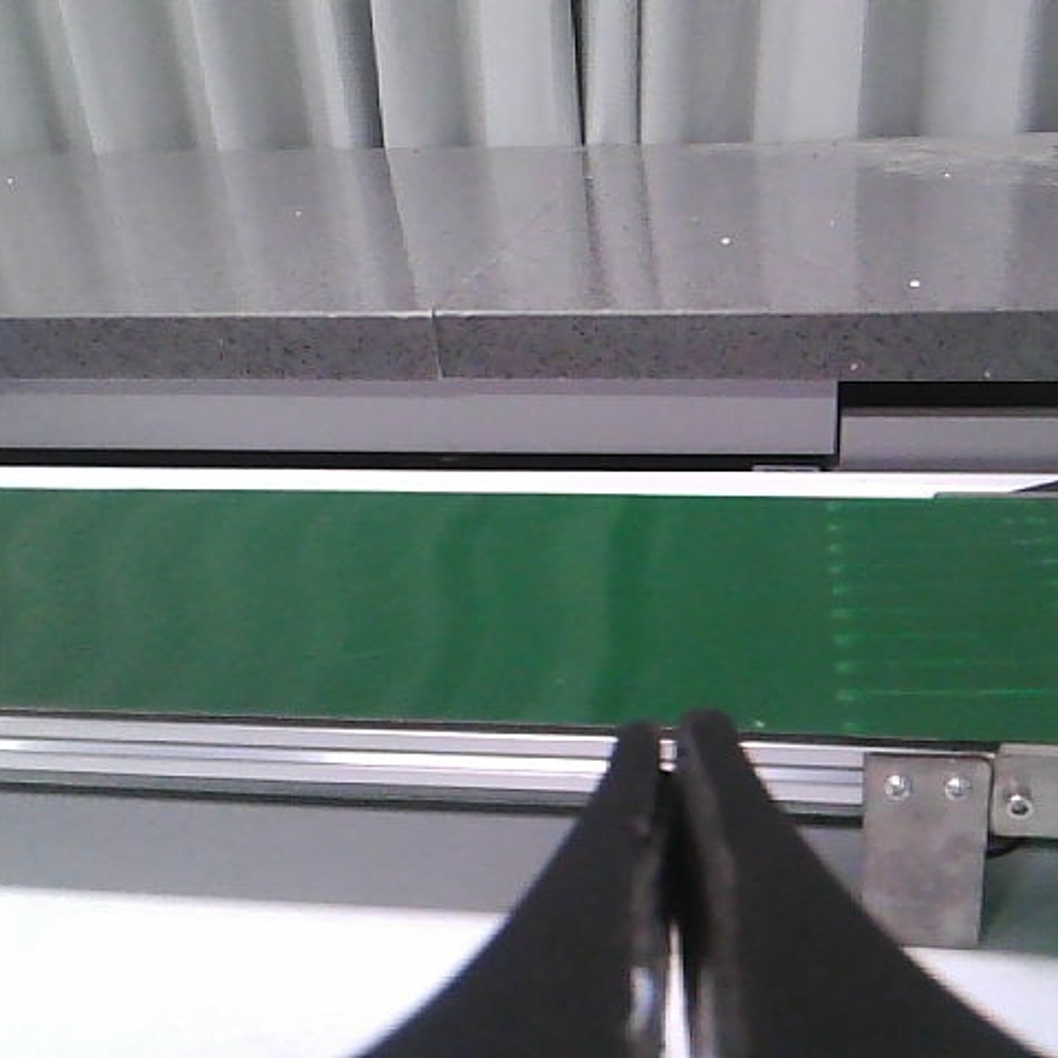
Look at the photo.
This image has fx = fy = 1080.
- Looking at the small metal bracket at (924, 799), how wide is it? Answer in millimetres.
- 32 millimetres
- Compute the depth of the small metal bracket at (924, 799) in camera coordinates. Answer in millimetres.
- 293 millimetres
